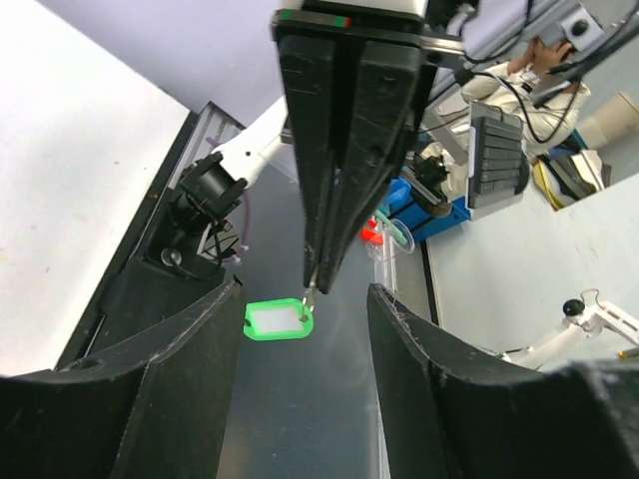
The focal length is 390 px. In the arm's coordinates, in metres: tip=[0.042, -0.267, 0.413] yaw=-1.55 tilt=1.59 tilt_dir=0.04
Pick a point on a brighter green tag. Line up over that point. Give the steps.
Brighter green tag: at (272, 319)
Spot straight below the gripper: (35, 457)
Gap right in the image: about 0.022 m
Gap up in the image: about 0.018 m
Image right, in the arm's axes = (cos(yaw), sin(yaw)) = (cos(-1.55), sin(-1.55)) = (0.021, -1.000)
Image up, in the arm's axes = (-sin(yaw), cos(yaw)) = (1.000, 0.021)
Move = gap right * image right + gap up * image up = 0.022 * (0.021, -1.000) + 0.018 * (1.000, 0.021) = (0.018, -0.022) m
Target = tip + move = (0.042, -0.267) + (0.018, -0.022) = (0.060, -0.289) m
Distance to move = sqrt(0.018^2 + (-0.022)^2) = 0.028 m
Lined up already (within 0.02 m)? 0.028 >= 0.02, so no
